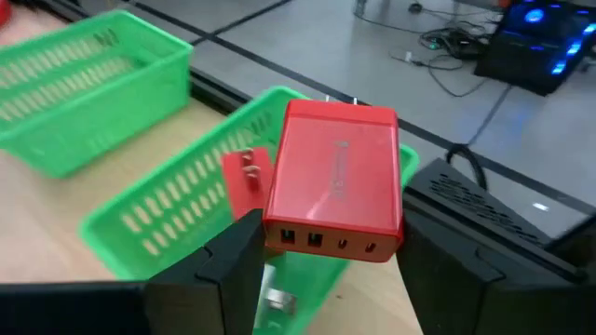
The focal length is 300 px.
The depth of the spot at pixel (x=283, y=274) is 189 millimetres.
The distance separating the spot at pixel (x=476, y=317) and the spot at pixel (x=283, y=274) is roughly 139 millimetres.
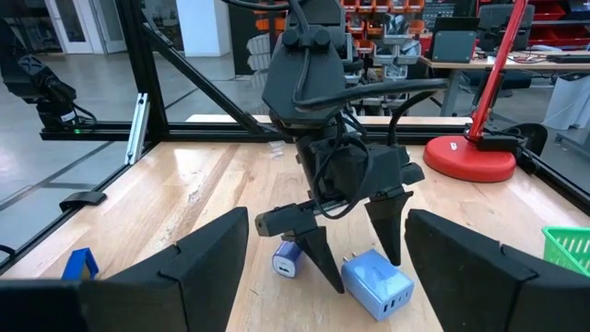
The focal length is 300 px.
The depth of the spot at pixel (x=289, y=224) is 269 millimetres.
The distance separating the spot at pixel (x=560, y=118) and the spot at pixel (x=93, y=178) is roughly 4081 millimetres.
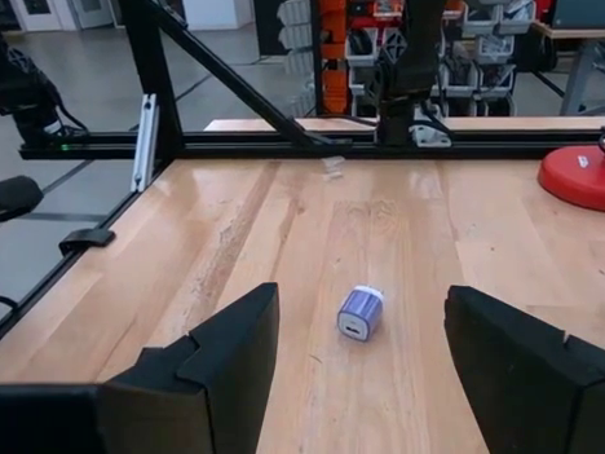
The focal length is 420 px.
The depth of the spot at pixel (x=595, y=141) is 594 millimetres.
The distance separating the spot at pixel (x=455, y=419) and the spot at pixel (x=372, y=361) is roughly 73 millimetres.
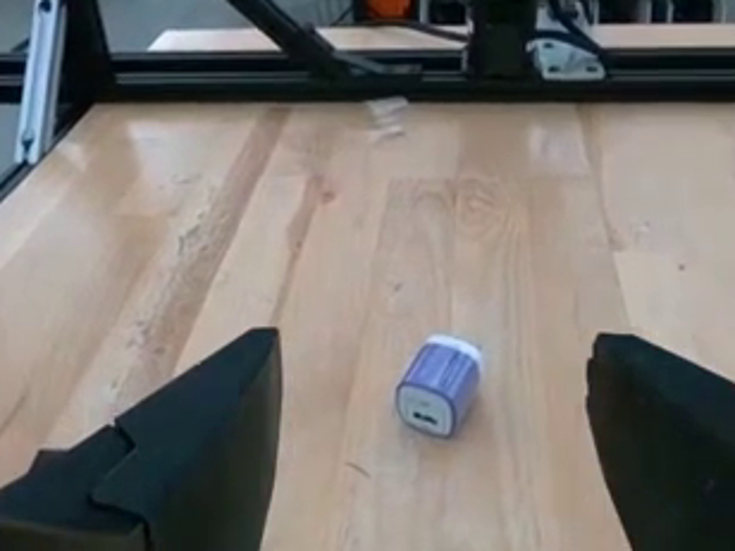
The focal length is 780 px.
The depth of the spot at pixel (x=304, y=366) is 396 millimetres.
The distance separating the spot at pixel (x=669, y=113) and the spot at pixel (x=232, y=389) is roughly 585 millimetres.
